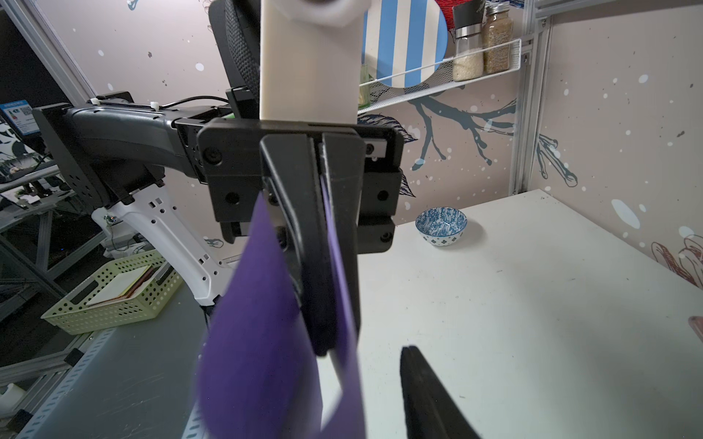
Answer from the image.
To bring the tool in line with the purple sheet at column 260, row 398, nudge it left.
